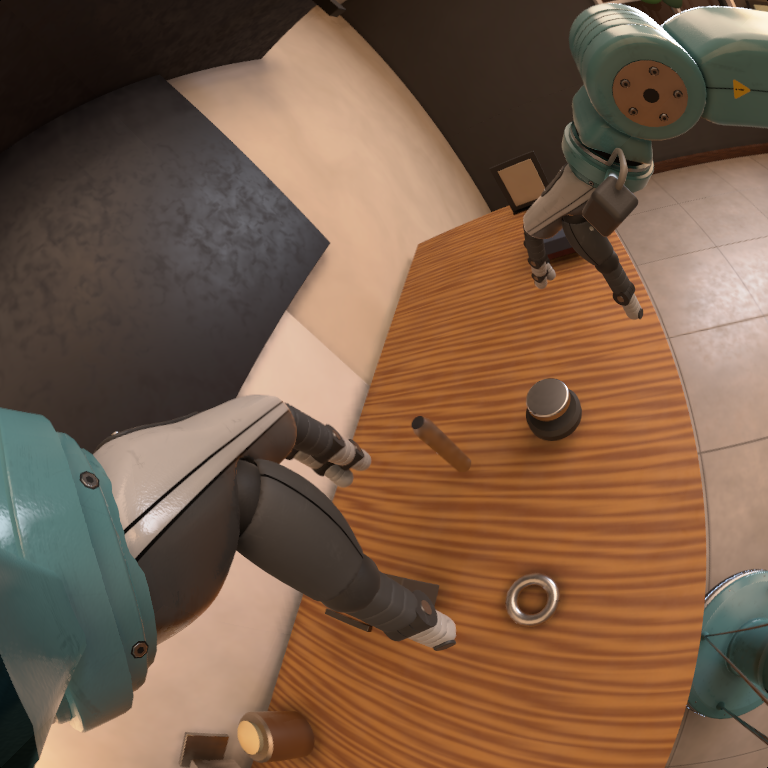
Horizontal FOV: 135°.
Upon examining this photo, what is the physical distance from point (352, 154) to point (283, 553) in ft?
4.686

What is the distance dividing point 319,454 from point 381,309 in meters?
0.940

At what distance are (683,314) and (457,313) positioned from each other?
4.616 ft

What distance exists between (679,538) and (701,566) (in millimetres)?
53

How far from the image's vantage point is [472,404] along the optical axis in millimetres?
620

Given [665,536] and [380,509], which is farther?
[380,509]

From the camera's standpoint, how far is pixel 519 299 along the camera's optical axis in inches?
27.64

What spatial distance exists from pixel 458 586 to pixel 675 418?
16.29 inches

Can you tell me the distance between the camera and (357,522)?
618 mm

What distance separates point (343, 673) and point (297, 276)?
33.54 inches

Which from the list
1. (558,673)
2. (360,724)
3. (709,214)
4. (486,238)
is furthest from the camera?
(709,214)

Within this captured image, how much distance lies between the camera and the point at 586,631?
27.0 cm

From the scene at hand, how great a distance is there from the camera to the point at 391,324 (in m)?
0.990

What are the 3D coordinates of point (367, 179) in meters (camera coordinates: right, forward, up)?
(-0.067, 1.152, 0.833)

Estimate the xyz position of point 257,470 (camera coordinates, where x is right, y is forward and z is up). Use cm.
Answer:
(-3.4, 8.2, -2.3)

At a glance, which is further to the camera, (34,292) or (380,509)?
(380,509)

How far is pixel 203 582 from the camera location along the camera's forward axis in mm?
51

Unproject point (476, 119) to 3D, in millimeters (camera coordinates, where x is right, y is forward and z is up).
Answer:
(782, 2051, 2237)

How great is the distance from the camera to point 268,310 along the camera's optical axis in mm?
668

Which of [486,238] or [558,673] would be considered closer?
[558,673]

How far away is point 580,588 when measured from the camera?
0.313 meters

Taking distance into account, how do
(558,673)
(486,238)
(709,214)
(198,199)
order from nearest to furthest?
(558,673) → (198,199) → (486,238) → (709,214)

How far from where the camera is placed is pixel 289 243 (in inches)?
29.19
